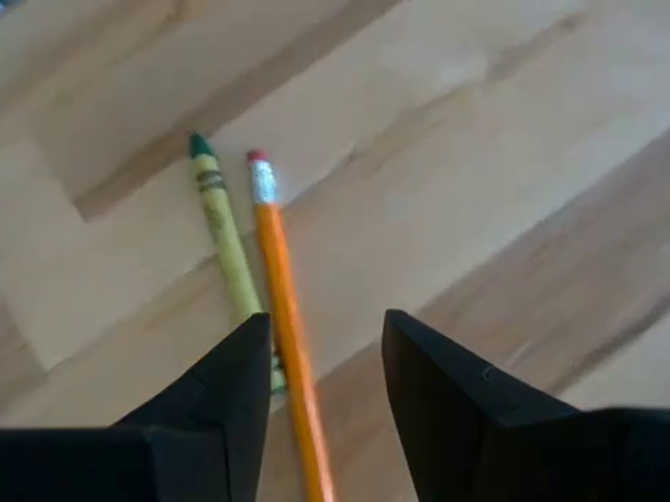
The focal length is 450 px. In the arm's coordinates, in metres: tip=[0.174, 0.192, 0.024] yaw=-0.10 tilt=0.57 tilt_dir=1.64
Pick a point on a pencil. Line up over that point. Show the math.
Pencil: at (271, 236)
Spot straight below the gripper: (326, 335)
Error right in the image ~ -0.018 m
Error up in the image ~ 0.031 m
Image right, in the arm's axes = (cos(yaw), sin(yaw)) = (cos(-0.10), sin(-0.10)) = (0.995, -0.100)
Image up, in the arm's axes = (-sin(yaw), cos(yaw)) = (0.100, 0.995)
Move = error right * image right + error up * image up = -0.018 * (0.995, -0.100) + 0.031 * (0.100, 0.995) = (-0.015, 0.033) m
Goal = tip + move = (0.174, 0.192) + (-0.015, 0.033) = (0.159, 0.225) m
Distance to move = sqrt((-0.015)**2 + 0.033**2) = 0.036 m
Lined up before the move (within 0.02 m)? 0.036 >= 0.02, so no
